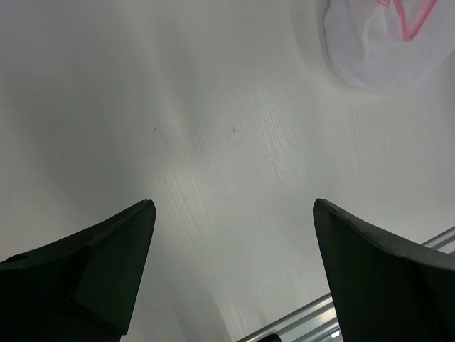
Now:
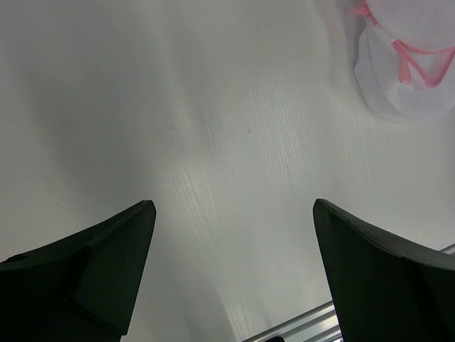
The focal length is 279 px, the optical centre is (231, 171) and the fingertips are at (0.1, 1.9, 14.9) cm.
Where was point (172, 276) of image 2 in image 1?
[164, 279]
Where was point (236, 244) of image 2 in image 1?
[226, 244]
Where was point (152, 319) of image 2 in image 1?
[145, 323]
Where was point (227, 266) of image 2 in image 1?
[219, 266]
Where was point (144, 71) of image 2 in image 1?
[128, 75]
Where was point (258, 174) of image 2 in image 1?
[245, 173]
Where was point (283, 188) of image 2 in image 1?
[271, 185]
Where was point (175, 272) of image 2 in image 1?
[167, 274]
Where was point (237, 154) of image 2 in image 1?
[223, 154]
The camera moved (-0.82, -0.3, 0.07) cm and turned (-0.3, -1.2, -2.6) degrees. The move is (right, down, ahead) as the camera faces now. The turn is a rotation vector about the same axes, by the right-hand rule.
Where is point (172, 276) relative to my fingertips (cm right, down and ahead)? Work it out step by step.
Match in image 1: (164, 279)
Lens distortion: small
Without the rotation = (164, 279) rotated by (0.3, 1.2, 2.6) degrees = (166, 274)
Parallax in x = 166 - 172 = -6 px, too small to triangulate
Depth by eye ≈ 32.7 cm
Right of the camera = (x - centre x) * depth / focal length = (172 - 231) * 32.7 / 279 = -6.9 cm
Down from the camera = (y - centre y) * depth / focal length = (276 - 171) * 32.7 / 279 = 12.3 cm
From the fingertips = (right, down, depth) - fingertips = (-6.9, 12.3, 32.7) - (0.1, 1.9, 14.9) = (-7.0, 10.4, 17.8) cm
Between the fingers? no
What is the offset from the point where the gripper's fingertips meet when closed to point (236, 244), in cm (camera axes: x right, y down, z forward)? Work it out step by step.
Match in image 1: (226, 244)
Lens distortion: small
Without the rotation = (226, 244) rotated by (0.3, 1.2, 2.6) degrees = (229, 242)
Parallax in x = 229 - 236 = -7 px, too small to triangulate
Depth by eye ≈ 34.0 cm
Right of the camera = (x - centre x) * depth / focal length = (236 - 231) * 34.0 / 279 = 0.6 cm
Down from the camera = (y - centre y) * depth / focal length = (244 - 171) * 34.0 / 279 = 8.9 cm
From the fingertips = (right, down, depth) - fingertips = (0.6, 8.9, 34.0) - (0.1, 1.9, 14.9) = (0.5, 7.0, 19.1) cm
Between the fingers? no
